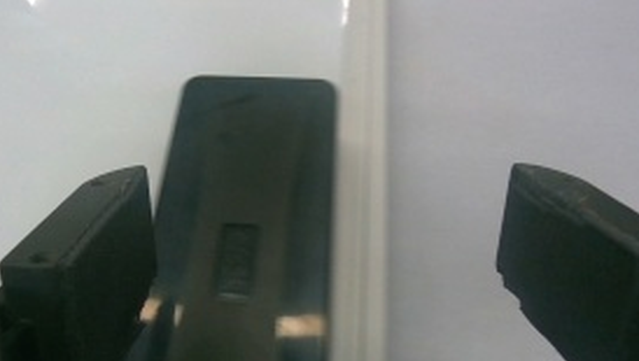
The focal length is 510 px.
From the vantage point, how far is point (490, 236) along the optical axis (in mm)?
174

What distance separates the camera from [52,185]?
17.7cm

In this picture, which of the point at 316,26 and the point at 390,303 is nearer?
the point at 390,303

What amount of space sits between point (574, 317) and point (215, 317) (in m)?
0.089

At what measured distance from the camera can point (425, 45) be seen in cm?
22.2

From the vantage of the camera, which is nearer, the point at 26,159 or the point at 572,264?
the point at 572,264

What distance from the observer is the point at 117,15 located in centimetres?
22.3

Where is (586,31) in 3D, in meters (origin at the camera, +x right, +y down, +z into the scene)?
(0.115, -0.064, 0.228)

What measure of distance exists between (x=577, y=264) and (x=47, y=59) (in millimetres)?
212

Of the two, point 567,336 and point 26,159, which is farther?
point 26,159

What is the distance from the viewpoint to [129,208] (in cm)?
8.6

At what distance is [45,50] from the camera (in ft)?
0.696

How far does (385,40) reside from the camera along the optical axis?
0.212 m

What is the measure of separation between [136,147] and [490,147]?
132 mm

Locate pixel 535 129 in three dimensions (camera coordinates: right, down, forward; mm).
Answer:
(82, -19, 199)

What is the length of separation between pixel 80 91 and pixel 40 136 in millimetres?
24

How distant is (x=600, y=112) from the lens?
20.3 centimetres
